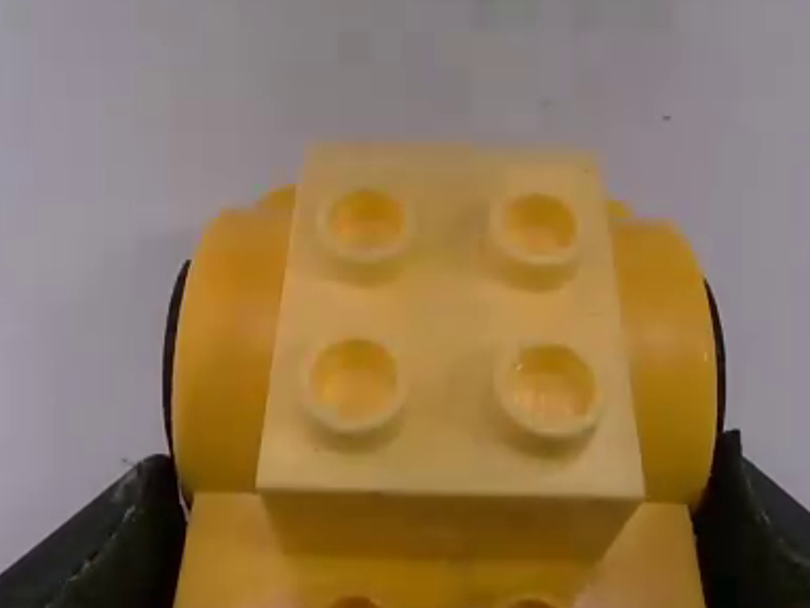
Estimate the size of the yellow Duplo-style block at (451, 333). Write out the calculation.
True size ≈ 3.7 cm
Edge pixels: (448, 553), (455, 148)
Apparent size = √((455 - 448)² + (553 - 148)²) = 405 px
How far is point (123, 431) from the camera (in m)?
0.111
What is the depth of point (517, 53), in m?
0.155
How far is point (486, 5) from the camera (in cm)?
16.3
